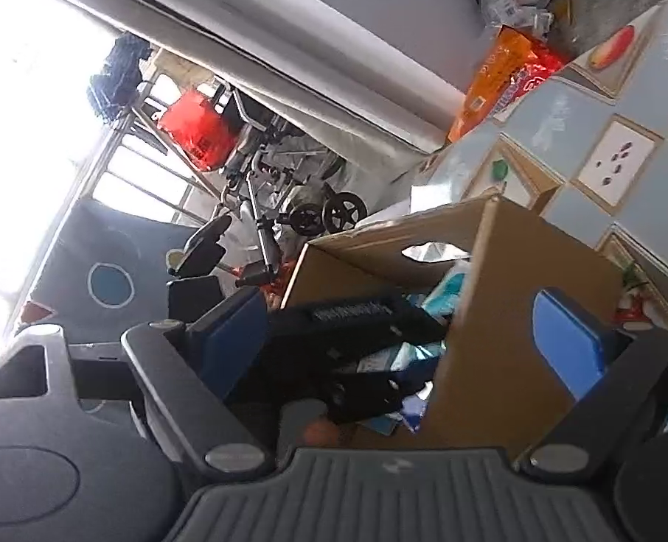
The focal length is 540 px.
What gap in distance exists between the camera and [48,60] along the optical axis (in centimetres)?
238.5

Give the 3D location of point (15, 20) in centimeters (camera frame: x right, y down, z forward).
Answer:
(-169.7, -118.7, 230.3)

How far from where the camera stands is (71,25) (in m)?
2.432

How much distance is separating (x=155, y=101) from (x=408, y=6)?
4.910ft

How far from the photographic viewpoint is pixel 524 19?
4.729ft

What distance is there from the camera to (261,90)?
5.137ft

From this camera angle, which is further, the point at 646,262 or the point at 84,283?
the point at 84,283

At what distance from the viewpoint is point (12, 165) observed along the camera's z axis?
234.4 cm

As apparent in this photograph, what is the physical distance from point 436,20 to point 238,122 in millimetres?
919

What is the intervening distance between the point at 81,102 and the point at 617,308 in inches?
106.76

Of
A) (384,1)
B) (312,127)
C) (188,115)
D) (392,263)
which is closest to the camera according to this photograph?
(392,263)

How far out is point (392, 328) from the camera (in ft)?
1.000

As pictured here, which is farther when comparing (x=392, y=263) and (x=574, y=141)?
(x=392, y=263)

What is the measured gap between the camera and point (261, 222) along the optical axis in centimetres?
193.7

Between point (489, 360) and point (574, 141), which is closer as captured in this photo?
point (489, 360)

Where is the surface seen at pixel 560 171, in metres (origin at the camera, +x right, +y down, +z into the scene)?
(0.196, -0.083, 0.446)

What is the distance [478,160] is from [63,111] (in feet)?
8.118

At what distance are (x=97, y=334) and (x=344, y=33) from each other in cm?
166.6

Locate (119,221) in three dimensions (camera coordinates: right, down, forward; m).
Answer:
(-0.972, -0.194, 2.377)

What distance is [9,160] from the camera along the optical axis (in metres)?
2.337

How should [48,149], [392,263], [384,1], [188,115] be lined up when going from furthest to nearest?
[48,149] > [188,115] > [384,1] > [392,263]

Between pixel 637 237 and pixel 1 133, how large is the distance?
277.2 centimetres

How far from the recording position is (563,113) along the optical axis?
1.539ft
